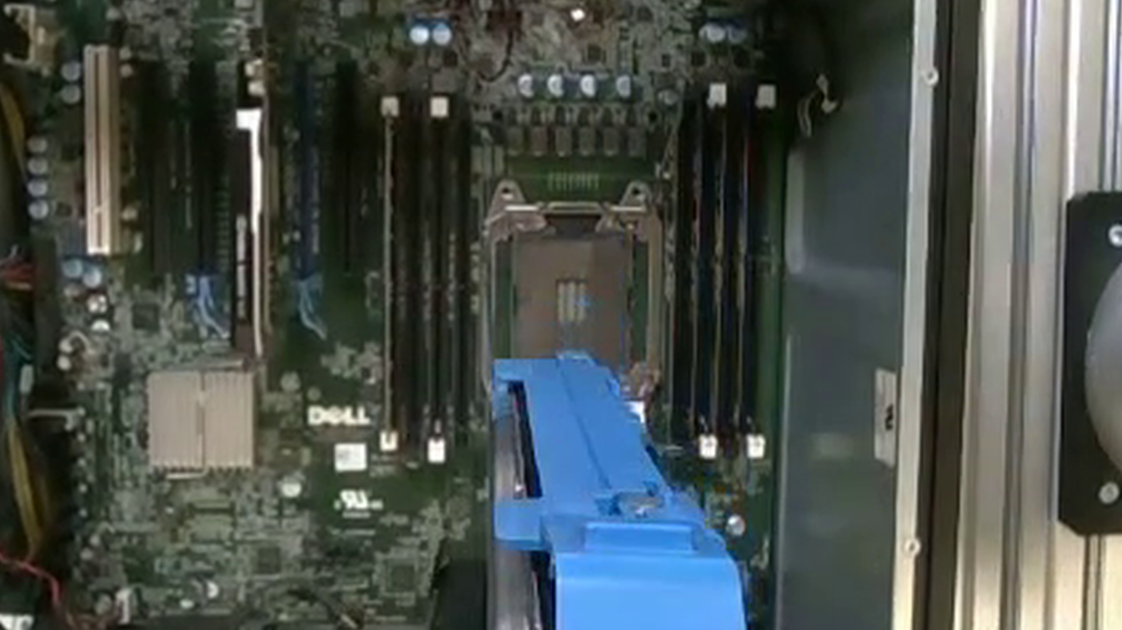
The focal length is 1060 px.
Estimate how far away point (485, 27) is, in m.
0.450
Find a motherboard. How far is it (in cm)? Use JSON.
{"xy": [336, 187], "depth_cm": 45.5}
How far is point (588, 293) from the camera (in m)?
0.464
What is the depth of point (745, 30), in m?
0.454
